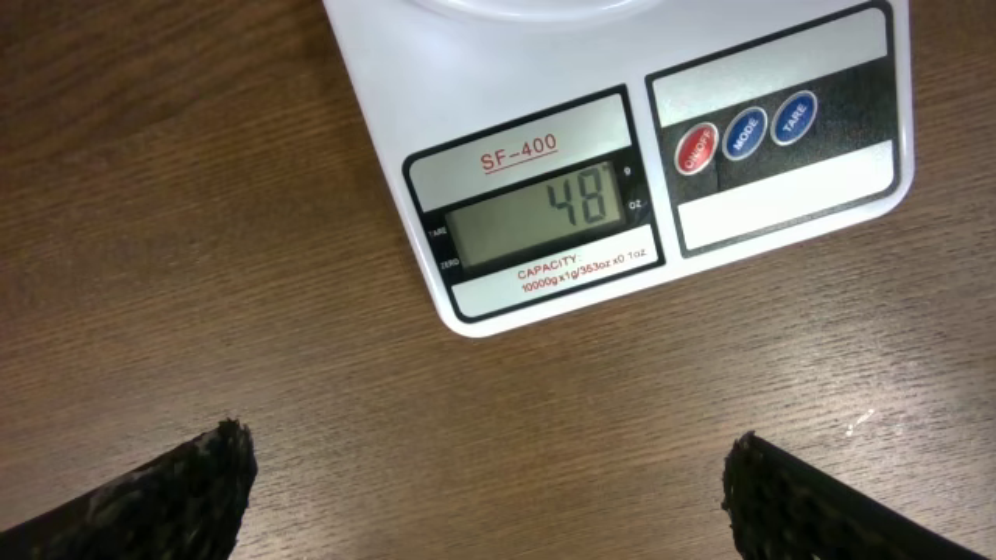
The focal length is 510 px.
(1) What is the depth value of the scale, in inches?
Solution: It's 5.8 inches away.
(2) How long is the display please, in inches?
Solution: Approximately 2.0 inches.
(3) In the real world, how wide is the display, in inches?
Solution: Looks like 0.7 inches.
